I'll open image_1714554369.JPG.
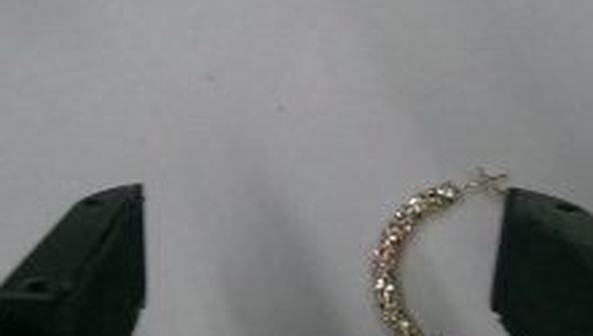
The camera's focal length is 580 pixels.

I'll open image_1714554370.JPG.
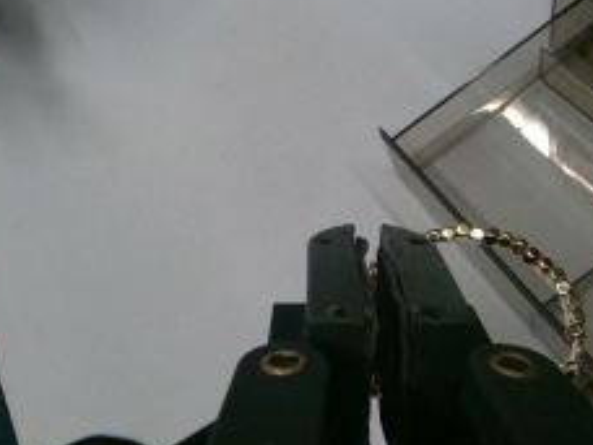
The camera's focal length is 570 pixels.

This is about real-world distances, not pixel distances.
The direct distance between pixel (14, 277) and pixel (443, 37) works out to 21.9 cm.
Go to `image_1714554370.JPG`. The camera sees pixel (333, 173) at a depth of 22.8 cm.
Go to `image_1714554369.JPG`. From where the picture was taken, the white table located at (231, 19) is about 16.4 cm away.
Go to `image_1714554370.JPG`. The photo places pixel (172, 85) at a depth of 27.9 cm.
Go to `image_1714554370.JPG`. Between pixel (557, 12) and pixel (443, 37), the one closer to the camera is pixel (557, 12).
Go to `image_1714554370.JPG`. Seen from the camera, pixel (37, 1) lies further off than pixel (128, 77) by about 5.5 cm.
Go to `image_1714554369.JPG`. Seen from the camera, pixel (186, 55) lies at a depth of 16.2 cm.
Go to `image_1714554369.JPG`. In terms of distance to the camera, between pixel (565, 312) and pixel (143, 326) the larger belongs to pixel (143, 326).
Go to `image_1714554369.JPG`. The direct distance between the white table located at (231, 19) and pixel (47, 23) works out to 5.8 cm.
